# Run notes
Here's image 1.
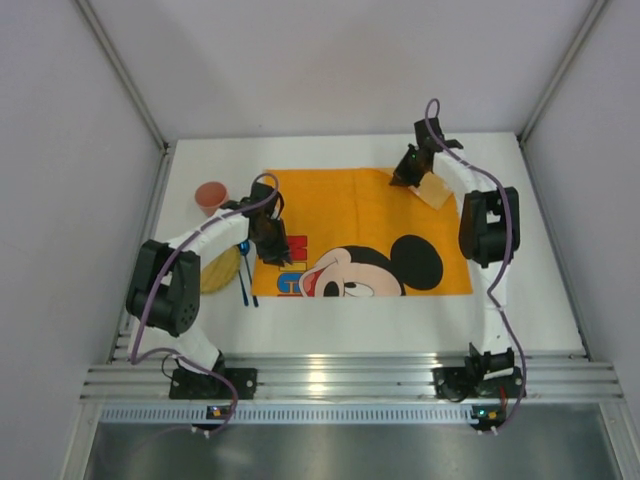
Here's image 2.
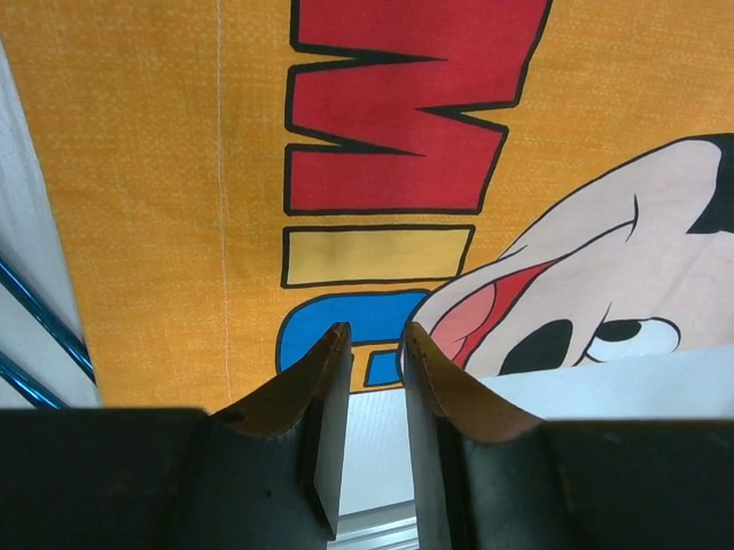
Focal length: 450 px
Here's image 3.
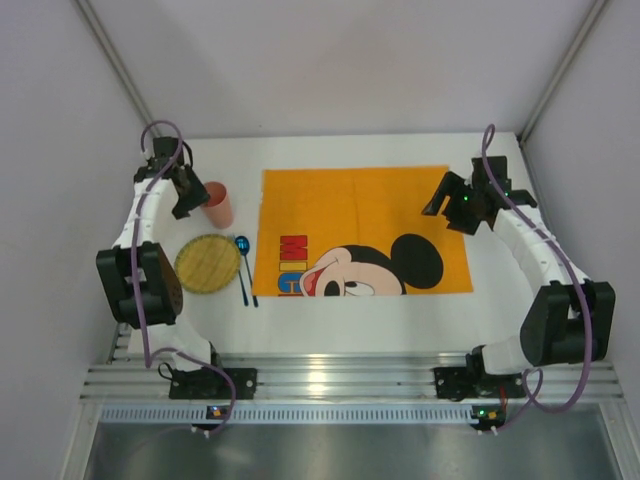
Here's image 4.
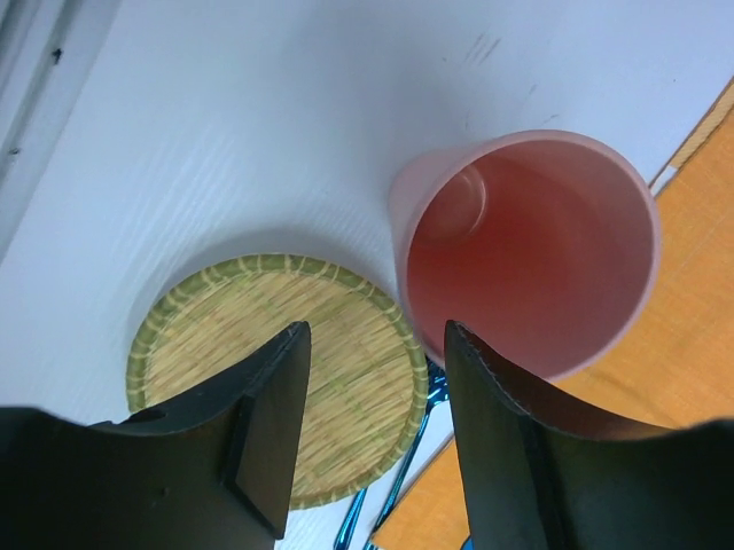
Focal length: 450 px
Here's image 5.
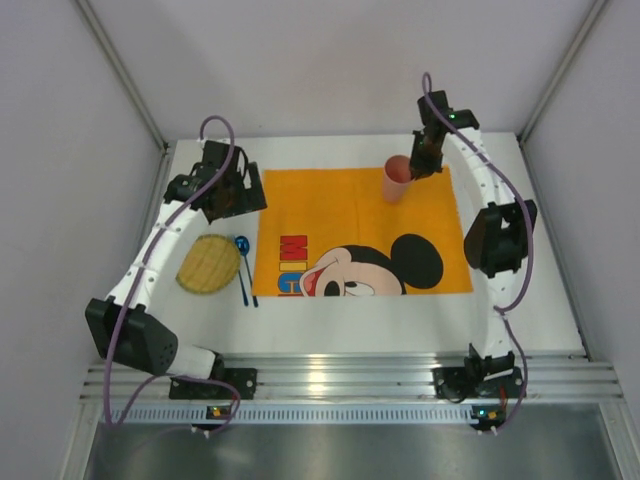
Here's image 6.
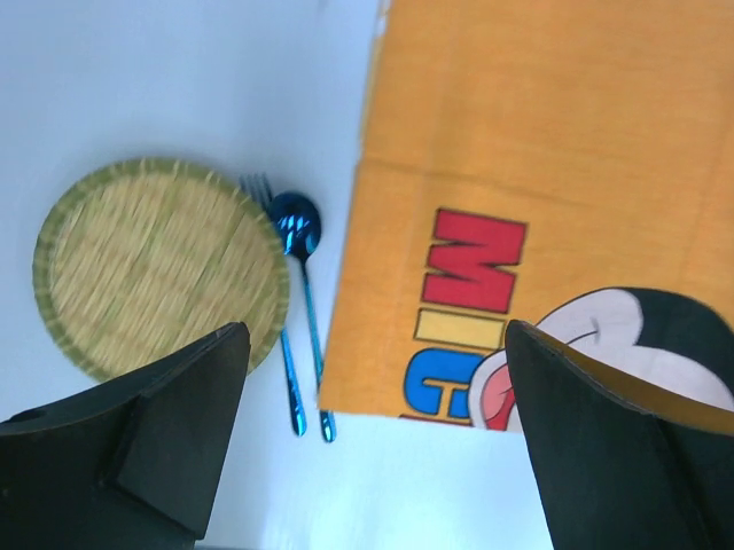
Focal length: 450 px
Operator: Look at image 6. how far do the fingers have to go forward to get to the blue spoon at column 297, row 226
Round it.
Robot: approx. 15 cm
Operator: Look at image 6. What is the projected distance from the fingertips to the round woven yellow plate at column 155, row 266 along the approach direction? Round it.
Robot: approx. 13 cm
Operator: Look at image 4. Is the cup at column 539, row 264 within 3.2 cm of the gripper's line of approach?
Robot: nope
